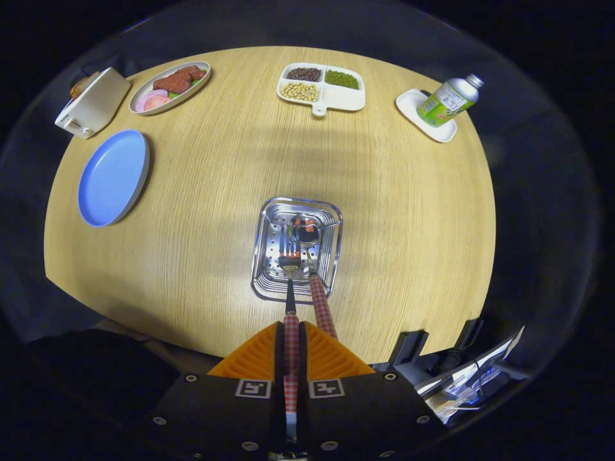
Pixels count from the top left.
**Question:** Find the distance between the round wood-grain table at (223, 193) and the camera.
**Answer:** 11 inches

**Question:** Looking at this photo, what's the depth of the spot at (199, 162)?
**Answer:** 11 inches

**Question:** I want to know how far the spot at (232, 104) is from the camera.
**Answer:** 11 inches

